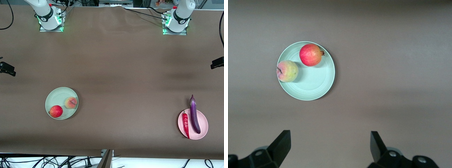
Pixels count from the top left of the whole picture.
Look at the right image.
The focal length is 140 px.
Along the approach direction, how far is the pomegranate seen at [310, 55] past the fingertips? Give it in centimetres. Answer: 31.4
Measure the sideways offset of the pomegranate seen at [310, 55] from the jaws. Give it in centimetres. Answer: 9.0 to the left
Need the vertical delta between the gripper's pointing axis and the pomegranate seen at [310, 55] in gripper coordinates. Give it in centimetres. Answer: 12.4 up
